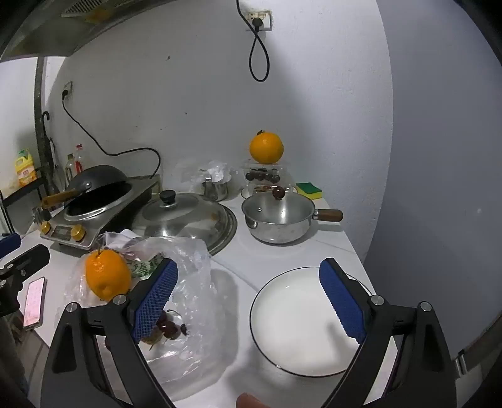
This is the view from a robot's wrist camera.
Tell me how wide the orange located at [265, 146] is. Give it in mm.
92
I need to know which is nearer the camera, the sponge located at [309, 190] or the small saucepan located at [278, 216].
small saucepan
